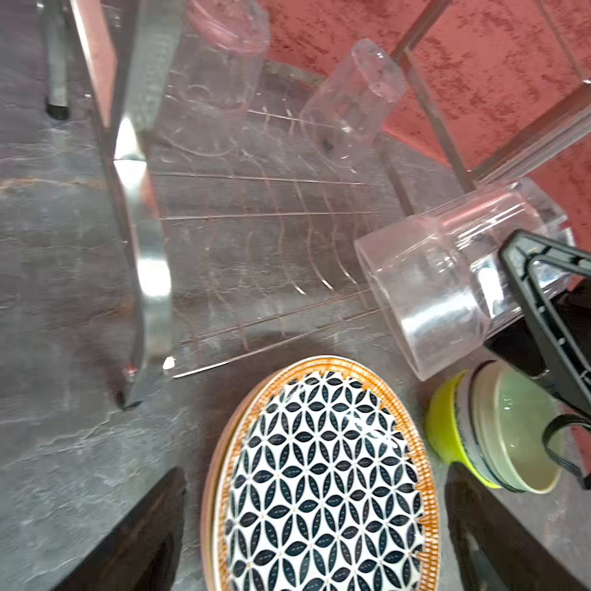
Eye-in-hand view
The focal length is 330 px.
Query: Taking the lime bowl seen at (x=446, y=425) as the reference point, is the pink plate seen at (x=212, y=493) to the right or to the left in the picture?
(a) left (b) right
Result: a
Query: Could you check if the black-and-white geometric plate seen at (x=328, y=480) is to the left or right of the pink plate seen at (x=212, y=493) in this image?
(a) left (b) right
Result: b
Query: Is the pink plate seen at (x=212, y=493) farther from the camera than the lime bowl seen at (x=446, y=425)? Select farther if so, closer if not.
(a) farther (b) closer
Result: b
